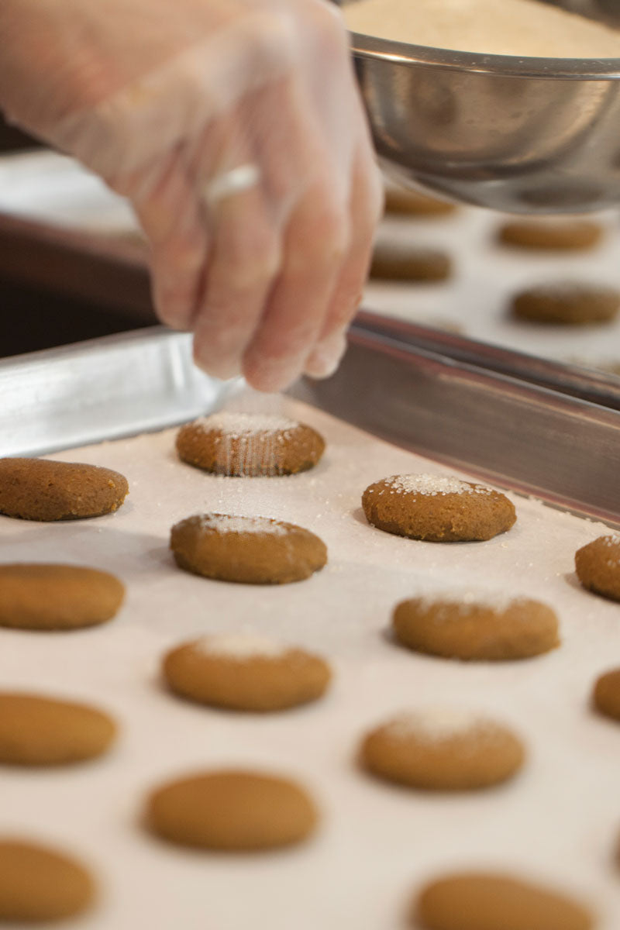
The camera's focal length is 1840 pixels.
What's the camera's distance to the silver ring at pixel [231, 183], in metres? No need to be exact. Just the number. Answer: 0.58
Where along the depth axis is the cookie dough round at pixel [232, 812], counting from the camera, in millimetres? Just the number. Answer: 525
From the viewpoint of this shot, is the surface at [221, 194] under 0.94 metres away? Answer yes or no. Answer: yes
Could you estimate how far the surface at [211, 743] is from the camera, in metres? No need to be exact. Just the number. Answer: 0.57
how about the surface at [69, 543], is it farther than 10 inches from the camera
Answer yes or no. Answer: yes
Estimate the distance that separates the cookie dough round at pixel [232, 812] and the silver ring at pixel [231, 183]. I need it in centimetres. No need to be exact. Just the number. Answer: 20
